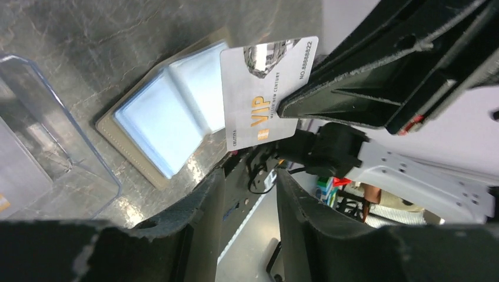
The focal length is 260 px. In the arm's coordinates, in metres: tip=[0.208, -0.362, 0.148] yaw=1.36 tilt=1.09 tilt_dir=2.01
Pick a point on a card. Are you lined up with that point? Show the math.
Card: pixel (265, 69)
Spot straight below the gripper: (120, 137)
Gap right in the picture: about 0.011 m
Gap up in the picture: about 0.059 m
Picture right, in the arm's axes = (cos(yaw), sin(yaw)) = (cos(1.36), sin(1.36)) = (0.209, 0.978)
Picture up, in the arm's axes = (-sin(yaw), cos(yaw)) = (-0.978, 0.209)
Move = gap right * picture right + gap up * picture up = 0.011 * (0.209, 0.978) + 0.059 * (-0.978, 0.209) = (-0.055, 0.023) m
Target = tip + move = (0.208, -0.362) + (-0.055, 0.023) = (0.153, -0.339) m
Distance to move = sqrt((-0.055)^2 + 0.023^2) = 0.060 m
Lined up (within 0.02 m)? 0.060 >= 0.02, so no
